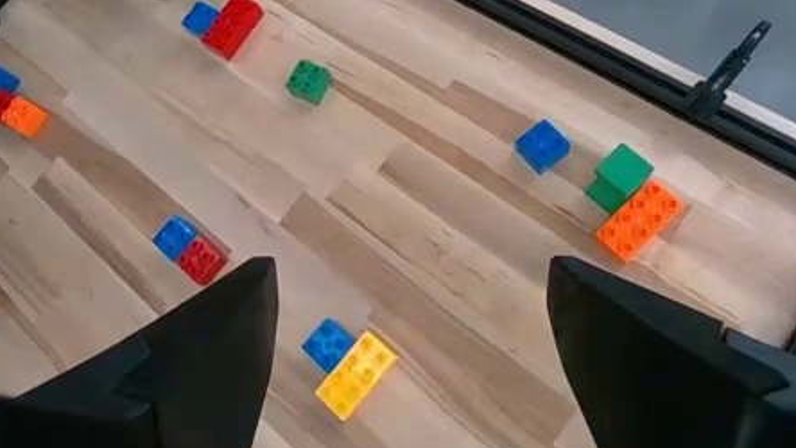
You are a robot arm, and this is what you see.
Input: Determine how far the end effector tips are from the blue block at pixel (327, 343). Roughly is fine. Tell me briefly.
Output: 384 millimeters away.
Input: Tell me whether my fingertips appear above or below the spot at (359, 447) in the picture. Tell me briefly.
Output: In the picture, the fingertips are above the spot at (359, 447).
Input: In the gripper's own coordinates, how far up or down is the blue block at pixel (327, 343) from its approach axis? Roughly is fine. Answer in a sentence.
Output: Shift 233 millimeters down.
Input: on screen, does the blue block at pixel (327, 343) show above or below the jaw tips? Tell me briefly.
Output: In the frame, the blue block at pixel (327, 343) is below the jaw tips.
